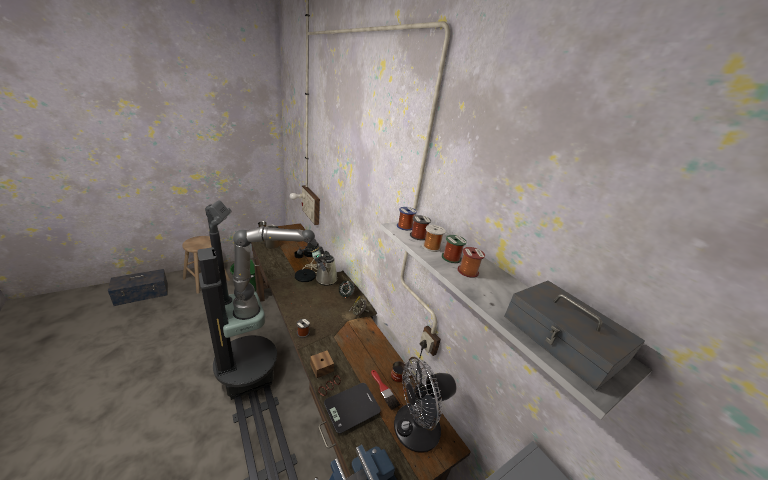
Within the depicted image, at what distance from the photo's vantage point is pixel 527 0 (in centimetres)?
84.9

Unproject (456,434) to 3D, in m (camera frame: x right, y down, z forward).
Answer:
(0.322, 0.865, 1.345)

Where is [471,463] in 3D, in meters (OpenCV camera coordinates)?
(0.397, 1.015, 1.373)

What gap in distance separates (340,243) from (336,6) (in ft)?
4.875

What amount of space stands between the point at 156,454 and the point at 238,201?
223.2 cm

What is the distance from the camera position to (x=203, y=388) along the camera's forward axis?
2.159m

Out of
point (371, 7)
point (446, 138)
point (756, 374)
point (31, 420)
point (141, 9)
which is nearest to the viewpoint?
point (756, 374)

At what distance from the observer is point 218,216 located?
5.488 ft

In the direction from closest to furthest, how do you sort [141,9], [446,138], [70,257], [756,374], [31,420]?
[756,374], [446,138], [31,420], [141,9], [70,257]

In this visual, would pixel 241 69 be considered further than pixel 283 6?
Yes

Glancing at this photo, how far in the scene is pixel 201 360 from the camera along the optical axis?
2.351 meters

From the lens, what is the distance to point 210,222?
1.726 meters

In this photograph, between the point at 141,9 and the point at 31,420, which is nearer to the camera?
the point at 31,420

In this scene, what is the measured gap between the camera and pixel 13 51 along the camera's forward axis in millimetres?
2025

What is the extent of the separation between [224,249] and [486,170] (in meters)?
3.207

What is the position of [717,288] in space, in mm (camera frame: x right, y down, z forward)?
(682, 99, 619)

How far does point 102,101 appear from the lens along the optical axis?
2.353 m

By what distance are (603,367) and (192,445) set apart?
225.1cm

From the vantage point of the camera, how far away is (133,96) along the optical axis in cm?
243.1

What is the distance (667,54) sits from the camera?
0.628 meters

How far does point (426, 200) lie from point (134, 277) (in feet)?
9.550

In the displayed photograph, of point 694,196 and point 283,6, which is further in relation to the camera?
point 283,6

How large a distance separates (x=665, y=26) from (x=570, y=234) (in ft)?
1.588
